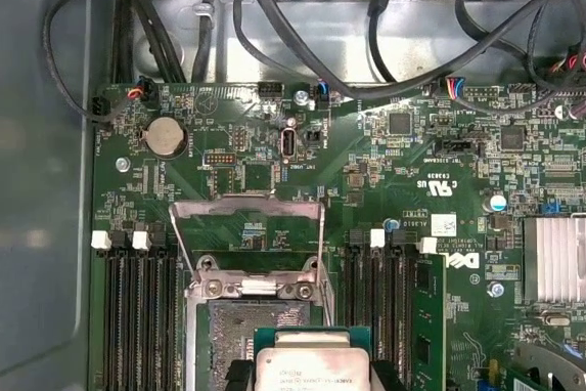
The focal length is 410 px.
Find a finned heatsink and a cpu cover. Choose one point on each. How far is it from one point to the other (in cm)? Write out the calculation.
Finned heatsink: pixel (569, 258), depth ≈ 19.4 cm
Cpu cover: pixel (248, 209), depth ≈ 21.1 cm
Gap across the image ≈ 15.8 cm
Depth gap = 21.1 - 19.4 = 1.7 cm
Distance = sqrt(gap across the image^2 + depth gap^2) = sqrt(15.8^2 + 1.7^2) = 15.9 cm
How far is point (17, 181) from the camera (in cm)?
16.1
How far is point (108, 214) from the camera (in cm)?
21.4
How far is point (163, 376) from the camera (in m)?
0.208
